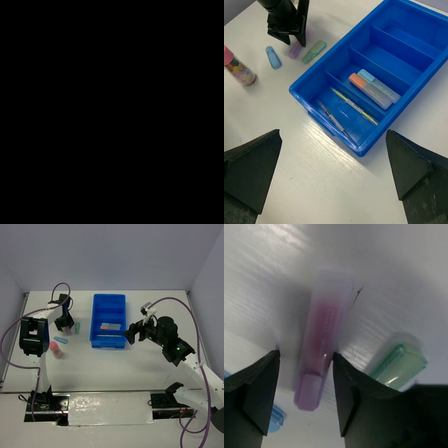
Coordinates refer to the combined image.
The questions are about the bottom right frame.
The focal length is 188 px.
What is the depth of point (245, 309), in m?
0.136
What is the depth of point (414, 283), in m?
0.121
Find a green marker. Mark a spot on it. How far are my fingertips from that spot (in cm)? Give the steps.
Where the fingertips would meet: at (304, 356), depth ≈ 14.9 cm
Green marker: at (398, 366), depth ≈ 14.0 cm
Forward = object depth − fingertip depth = 14.0 − 14.9 = -0.9 cm
Right of the fingertips ≈ 7.1 cm
Down from the fingertips ≈ 0.7 cm
Total distance = √(forward² + right² + down²) = √((-0.9)² + 7.1² + 0.7²) = 7.2 cm
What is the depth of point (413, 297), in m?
0.125
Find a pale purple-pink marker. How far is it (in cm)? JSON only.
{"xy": [324, 333], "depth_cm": 13.2}
